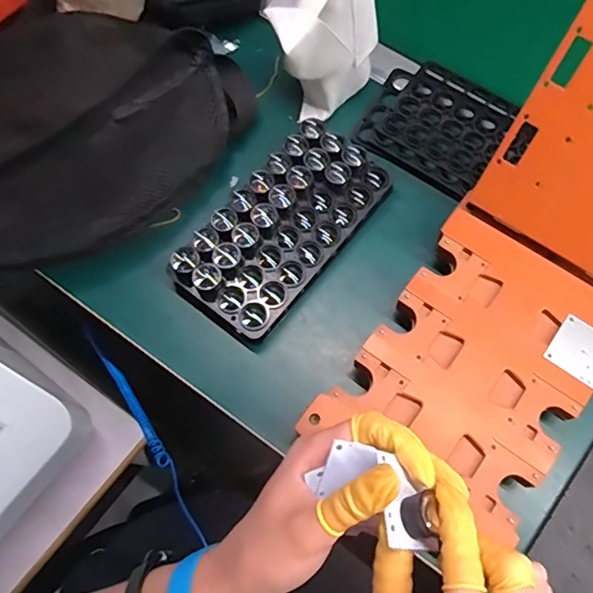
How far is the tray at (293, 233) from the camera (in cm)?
43.3
